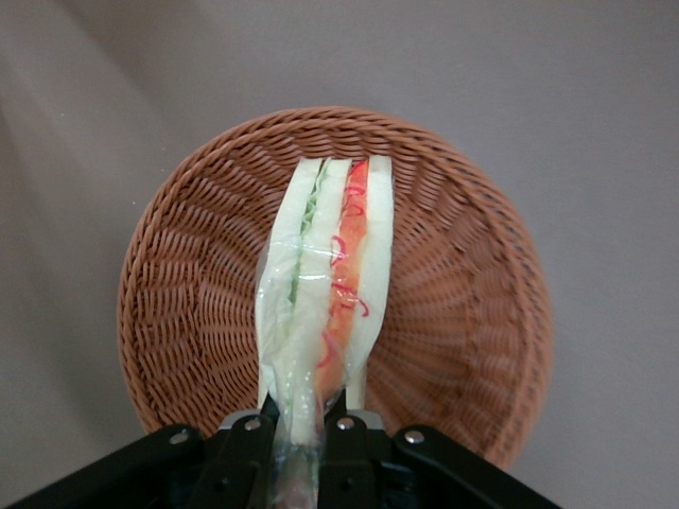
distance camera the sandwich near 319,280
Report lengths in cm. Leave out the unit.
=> 14.9
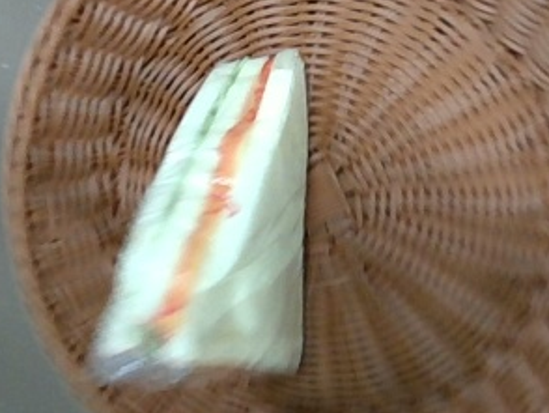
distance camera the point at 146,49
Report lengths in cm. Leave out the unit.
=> 36.3
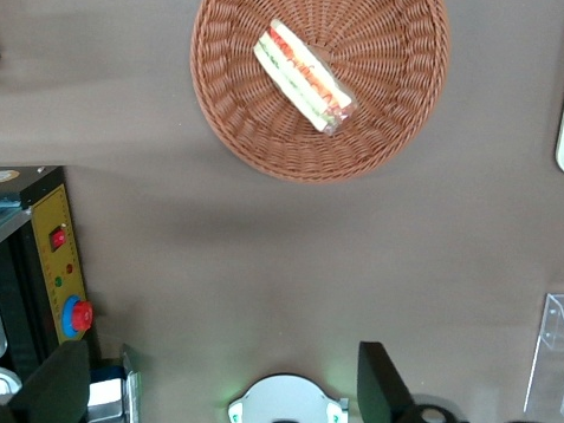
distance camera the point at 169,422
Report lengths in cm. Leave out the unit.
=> 80.1
